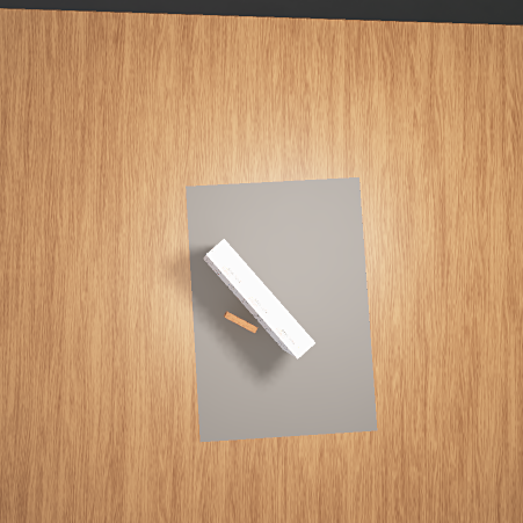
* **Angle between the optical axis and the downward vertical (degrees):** 7°
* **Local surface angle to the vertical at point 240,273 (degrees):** 90°
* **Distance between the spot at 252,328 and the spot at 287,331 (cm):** 12.1 centimeters
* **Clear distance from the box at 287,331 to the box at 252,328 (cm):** 0.8 centimeters
